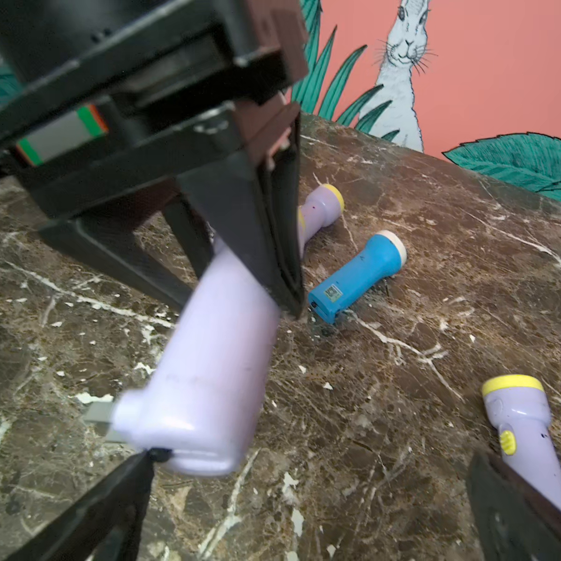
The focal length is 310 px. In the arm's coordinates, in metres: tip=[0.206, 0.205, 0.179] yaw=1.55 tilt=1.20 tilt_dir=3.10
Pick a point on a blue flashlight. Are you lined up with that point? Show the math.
Blue flashlight: at (381, 258)
Where the gripper would land if lowered straight down: (299, 539)
Error right in the image ≈ 0.080 m
Error up in the image ≈ 0.225 m
Image right, in the arm's axes = (cos(yaw), sin(yaw)) = (cos(1.55), sin(1.55)) = (0.021, 1.000)
Image up, in the arm's axes = (-sin(yaw), cos(yaw)) = (-1.000, 0.021)
Move = error right × image right + error up × image up = 0.080 × (0.021, 1.000) + 0.225 × (-1.000, 0.021) = (-0.223, 0.085) m
New position = tip + move = (0.206, 0.205) + (-0.223, 0.085) = (-0.017, 0.290) m
Length of the move = √((-0.223)² + 0.085²) = 0.239 m
Lined up (within 0.02 m)? 0.239 ≥ 0.02, so no
